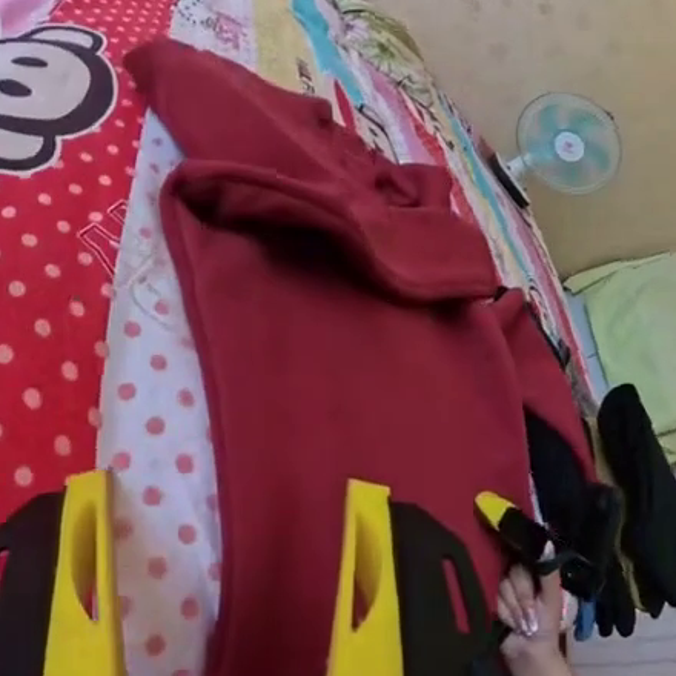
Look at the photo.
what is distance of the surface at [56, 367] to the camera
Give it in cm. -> roughly 14.9 cm
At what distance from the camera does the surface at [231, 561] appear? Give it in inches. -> roughly 6.4 in
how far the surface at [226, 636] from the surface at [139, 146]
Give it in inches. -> roughly 11.4 in
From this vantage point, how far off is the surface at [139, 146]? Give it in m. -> roughly 0.260 m
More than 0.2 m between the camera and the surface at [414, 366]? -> yes
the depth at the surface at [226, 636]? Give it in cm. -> roughly 14.7 cm
